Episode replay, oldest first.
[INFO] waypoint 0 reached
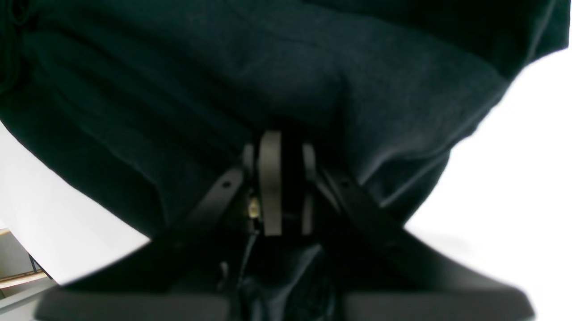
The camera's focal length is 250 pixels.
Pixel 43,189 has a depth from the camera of 0.211 metres.
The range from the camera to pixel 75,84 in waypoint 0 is 0.134 metres.
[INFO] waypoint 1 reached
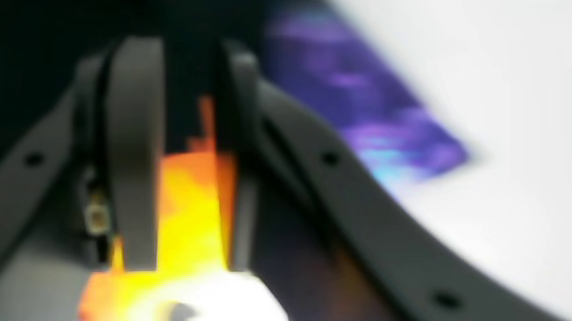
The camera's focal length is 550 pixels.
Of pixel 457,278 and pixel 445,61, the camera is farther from pixel 445,61.
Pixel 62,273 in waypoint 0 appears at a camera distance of 0.216 metres.
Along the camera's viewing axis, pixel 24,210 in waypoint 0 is 0.221 metres out.
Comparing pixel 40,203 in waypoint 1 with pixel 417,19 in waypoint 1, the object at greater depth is pixel 417,19 in waypoint 1.
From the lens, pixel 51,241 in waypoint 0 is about 0.215 metres away.
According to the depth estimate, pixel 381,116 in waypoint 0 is 0.103 metres from the camera.
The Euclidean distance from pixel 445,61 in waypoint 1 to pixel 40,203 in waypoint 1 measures 0.210 metres.
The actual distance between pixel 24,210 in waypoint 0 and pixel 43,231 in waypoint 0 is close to 0.029 metres.
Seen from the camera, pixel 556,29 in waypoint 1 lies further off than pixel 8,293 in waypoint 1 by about 0.184 metres.
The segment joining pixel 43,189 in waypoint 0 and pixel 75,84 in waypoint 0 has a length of 0.139 metres.
